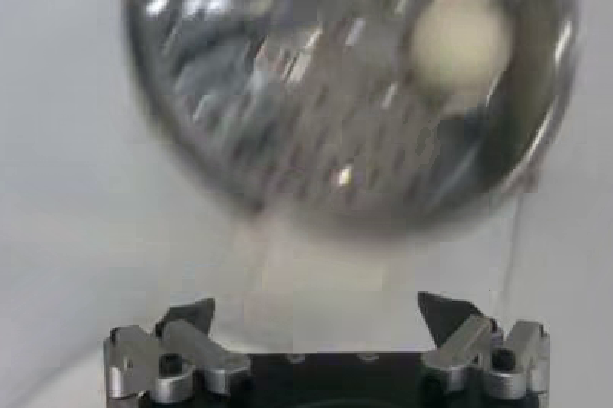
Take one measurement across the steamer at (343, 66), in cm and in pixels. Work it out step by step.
Real size ~ 28.9 cm
Opposite edges: (135, 66), (573, 66)
Size in the image = 573 - 135 = 438 px
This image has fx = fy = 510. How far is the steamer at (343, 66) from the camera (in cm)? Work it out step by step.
Depth = focal length * real size / size in the image = 510 * 28.9 / 438 = 33.7 cm
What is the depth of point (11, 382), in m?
0.408
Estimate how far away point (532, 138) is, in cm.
33.6
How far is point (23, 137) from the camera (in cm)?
42.3
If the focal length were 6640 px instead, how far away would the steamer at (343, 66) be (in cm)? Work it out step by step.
Depth = focal length * real size / size in the image = 6640 * 28.9 / 438 = 438.1 cm
